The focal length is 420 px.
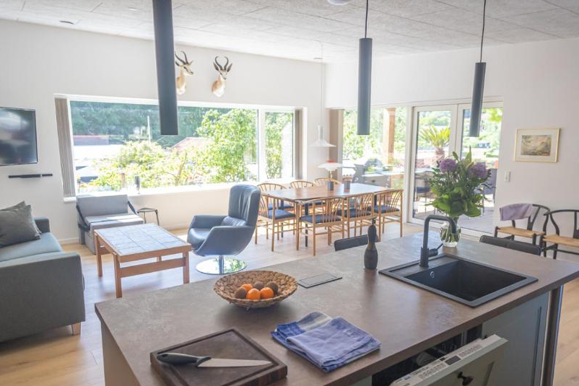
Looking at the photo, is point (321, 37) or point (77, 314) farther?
point (321, 37)

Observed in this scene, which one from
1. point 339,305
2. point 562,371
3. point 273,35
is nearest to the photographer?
point 339,305

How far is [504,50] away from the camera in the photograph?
5.40 meters

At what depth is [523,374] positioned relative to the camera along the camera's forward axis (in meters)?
1.97

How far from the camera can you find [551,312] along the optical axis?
7.00ft

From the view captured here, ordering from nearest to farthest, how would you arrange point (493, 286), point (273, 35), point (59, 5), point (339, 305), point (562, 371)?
point (339, 305)
point (493, 286)
point (562, 371)
point (59, 5)
point (273, 35)

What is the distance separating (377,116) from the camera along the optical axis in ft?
23.9

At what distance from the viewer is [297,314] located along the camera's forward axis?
5.52 feet

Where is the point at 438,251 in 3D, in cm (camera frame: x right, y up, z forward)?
(90, -35, 251)

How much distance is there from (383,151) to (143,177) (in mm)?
3973

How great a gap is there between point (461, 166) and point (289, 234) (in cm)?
437

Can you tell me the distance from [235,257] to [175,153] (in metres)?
2.40

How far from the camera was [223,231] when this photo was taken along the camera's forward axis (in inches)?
160

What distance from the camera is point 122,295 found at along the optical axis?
12.9 feet

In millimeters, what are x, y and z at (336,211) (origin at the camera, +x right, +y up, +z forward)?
(622, -242, 5581)

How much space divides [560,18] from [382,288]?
3.59m

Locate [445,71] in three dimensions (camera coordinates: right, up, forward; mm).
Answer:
(2248, 1748, 6055)

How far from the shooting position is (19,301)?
2942 mm

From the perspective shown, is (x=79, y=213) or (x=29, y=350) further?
(x=79, y=213)

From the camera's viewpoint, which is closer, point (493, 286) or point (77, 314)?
point (493, 286)

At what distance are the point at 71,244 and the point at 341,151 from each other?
485 centimetres

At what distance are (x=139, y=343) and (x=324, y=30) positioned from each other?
171 inches

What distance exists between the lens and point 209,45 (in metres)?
6.25
